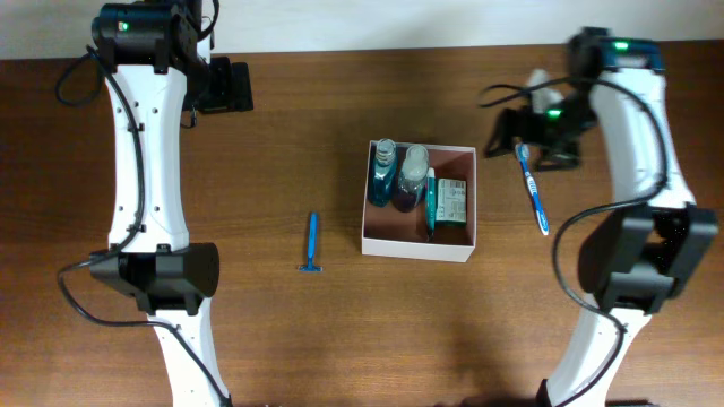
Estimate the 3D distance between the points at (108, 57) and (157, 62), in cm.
4.7
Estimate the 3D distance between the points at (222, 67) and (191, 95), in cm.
7.0
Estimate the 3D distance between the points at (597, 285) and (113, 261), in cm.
48.9
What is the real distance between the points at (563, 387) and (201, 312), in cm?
46.0
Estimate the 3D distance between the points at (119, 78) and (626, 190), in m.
0.515
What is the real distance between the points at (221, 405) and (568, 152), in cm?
60.0
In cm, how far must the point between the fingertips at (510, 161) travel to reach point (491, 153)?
5.8
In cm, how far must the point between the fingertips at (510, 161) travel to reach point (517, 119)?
9.3
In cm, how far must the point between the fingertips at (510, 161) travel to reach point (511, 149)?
9.5
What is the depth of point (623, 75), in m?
0.585
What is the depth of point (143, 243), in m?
0.491
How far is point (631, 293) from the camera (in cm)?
55.1
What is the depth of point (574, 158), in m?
0.769
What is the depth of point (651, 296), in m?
0.554
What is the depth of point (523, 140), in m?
0.742
